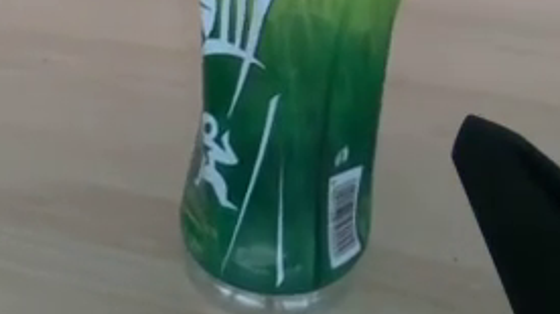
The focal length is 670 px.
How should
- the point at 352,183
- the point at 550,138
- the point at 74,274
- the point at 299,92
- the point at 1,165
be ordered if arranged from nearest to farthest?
the point at 299,92
the point at 352,183
the point at 74,274
the point at 1,165
the point at 550,138

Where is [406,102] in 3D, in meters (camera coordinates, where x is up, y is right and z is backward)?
(0.030, 0.069, -0.396)

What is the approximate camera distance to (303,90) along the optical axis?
0.629 ft

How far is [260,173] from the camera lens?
0.692 ft

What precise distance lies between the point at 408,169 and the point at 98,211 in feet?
0.51

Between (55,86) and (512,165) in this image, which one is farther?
(55,86)

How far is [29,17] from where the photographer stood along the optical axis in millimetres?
455

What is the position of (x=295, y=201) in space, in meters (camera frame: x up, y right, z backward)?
(-0.015, 0.004, -0.218)

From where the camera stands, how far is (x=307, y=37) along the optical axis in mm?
182

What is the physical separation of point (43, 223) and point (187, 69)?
153 mm

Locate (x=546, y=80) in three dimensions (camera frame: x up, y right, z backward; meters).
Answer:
(0.045, 0.153, -0.430)

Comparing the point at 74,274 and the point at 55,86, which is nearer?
the point at 74,274

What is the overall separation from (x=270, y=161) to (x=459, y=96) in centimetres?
22.7

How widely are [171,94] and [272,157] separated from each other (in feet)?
0.63

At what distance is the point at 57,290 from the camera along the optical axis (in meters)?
0.26

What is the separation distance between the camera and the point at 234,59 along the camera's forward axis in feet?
0.63

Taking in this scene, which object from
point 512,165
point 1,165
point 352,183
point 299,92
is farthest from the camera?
point 1,165

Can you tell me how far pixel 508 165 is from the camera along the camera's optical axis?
0.364 ft

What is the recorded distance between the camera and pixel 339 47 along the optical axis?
0.606 ft

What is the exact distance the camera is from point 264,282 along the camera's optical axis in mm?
239

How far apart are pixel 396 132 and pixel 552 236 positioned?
0.898 feet

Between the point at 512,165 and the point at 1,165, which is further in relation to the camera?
the point at 1,165

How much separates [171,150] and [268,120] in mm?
151
